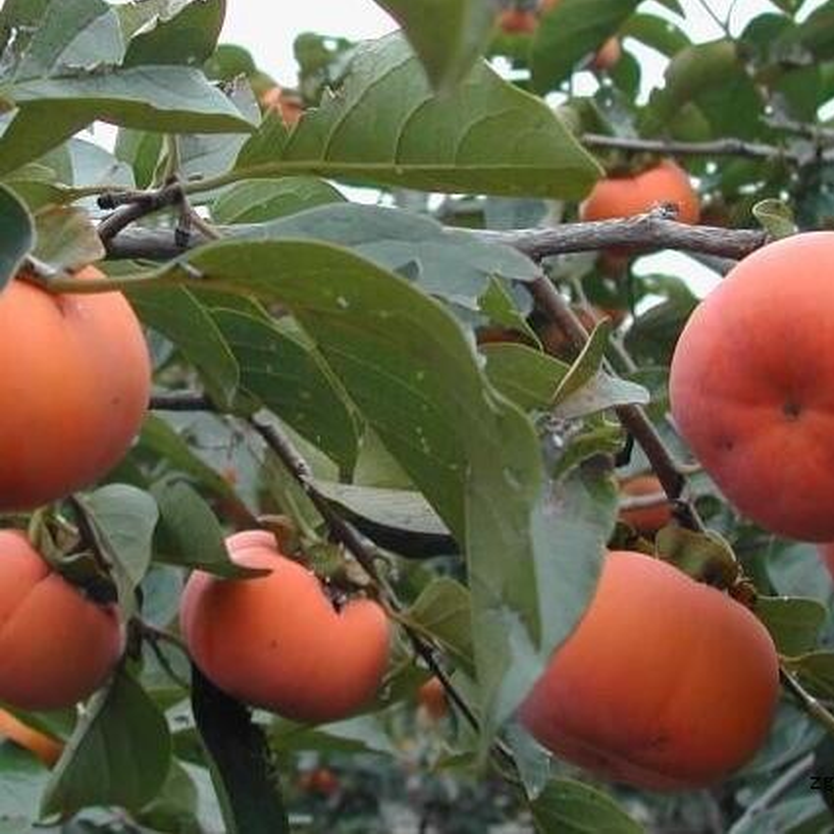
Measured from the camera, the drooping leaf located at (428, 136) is 25 inches away.
